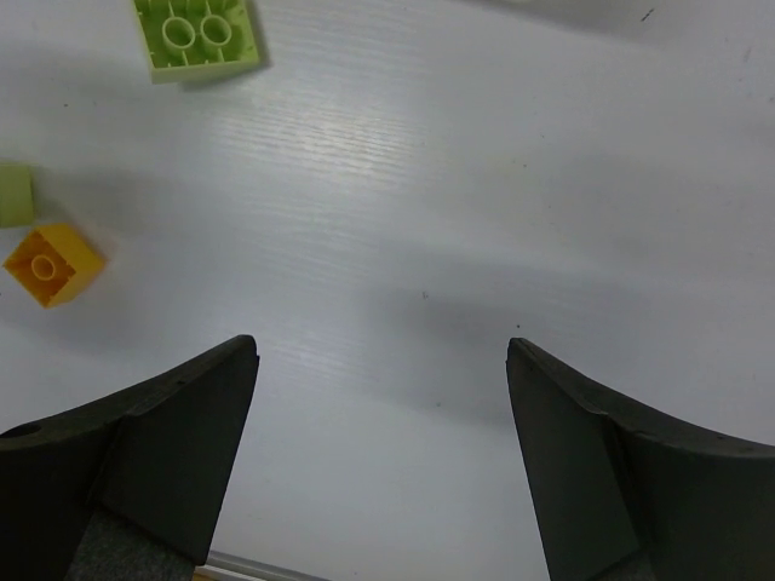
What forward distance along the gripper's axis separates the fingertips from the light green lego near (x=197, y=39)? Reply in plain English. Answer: I'd say 14.0 centimeters.
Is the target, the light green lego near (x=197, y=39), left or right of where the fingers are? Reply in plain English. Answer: Left for the light green lego near (x=197, y=39).
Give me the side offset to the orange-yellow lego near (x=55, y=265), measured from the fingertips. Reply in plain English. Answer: For the orange-yellow lego near (x=55, y=265): 17.2 centimeters to the left.
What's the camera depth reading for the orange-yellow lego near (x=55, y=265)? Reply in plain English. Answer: Depth: 24.3 centimeters.
